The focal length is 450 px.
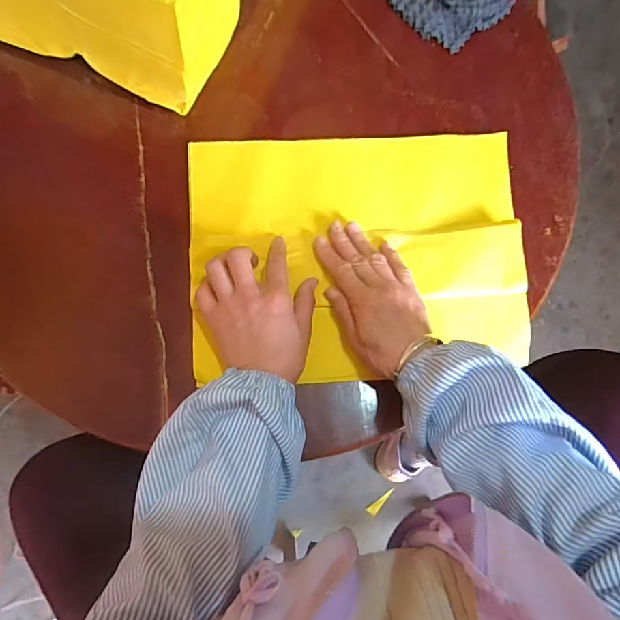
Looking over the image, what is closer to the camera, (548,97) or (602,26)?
(548,97)

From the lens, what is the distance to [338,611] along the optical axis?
0.739 feet

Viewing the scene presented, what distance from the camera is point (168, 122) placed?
1.772ft

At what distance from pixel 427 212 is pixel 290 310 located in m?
0.206

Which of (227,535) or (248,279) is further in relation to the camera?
(248,279)

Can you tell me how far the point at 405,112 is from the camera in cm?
55.1

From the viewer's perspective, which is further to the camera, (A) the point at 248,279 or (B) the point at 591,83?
(B) the point at 591,83

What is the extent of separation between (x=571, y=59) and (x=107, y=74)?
1.260m

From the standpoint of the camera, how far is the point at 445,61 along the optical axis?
56.2 cm

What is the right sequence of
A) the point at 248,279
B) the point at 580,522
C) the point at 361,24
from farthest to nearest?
the point at 361,24
the point at 248,279
the point at 580,522

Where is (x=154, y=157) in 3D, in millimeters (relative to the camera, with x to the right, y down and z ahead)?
(-170, -164, 530)

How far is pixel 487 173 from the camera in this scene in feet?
1.715

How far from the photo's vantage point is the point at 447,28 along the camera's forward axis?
57.9 centimetres

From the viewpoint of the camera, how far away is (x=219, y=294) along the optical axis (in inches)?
17.02

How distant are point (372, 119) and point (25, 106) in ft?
1.287

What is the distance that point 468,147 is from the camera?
0.527 m

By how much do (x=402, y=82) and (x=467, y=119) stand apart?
87 millimetres

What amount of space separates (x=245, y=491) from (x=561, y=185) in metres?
0.485

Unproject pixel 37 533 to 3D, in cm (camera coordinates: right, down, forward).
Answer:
(-26.1, 21.6, 42.1)

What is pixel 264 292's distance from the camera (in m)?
0.422

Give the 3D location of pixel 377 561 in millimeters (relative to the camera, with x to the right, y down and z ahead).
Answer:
(48, 178, 297)

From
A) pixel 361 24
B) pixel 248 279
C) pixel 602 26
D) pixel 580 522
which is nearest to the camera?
pixel 580 522

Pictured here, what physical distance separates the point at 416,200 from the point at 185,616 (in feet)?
1.459
